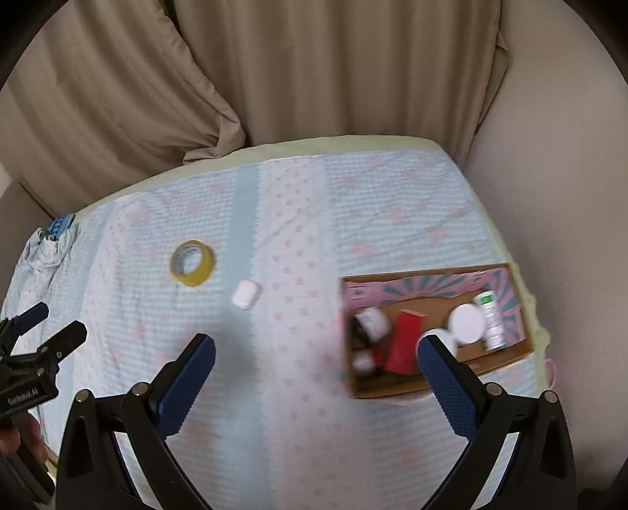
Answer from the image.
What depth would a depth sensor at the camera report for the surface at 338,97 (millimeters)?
599 mm
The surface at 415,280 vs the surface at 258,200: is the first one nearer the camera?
Yes
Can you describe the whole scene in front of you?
I see a surface covered with a pale blue and pink patterned cloth, with a beige curtain behind it. A yellow roll of tape and a small white object lie on the cloth, and an open box on the right holds a red item and several white containers. Dark gripper fingers with blue pads reach in from the bottom.
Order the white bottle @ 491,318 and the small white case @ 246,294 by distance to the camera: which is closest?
The white bottle
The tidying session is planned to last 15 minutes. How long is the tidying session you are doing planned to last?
It is planned to last 15 minutes.
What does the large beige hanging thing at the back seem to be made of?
It seems to be made of fabric.
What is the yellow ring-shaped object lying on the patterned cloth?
A roll of tape
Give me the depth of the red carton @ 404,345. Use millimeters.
339 mm
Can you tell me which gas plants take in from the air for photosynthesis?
Plants take in carbon dioxide for photosynthesis.
